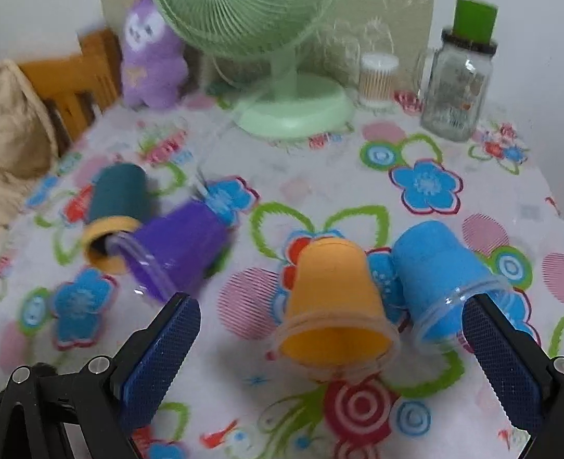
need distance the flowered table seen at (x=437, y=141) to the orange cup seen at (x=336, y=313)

31.5 cm

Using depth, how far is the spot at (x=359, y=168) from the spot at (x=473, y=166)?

14.5 cm

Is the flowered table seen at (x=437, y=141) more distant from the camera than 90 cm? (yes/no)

no

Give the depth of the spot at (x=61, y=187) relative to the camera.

37.7 cm

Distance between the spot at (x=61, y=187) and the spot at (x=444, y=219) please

48.9 cm

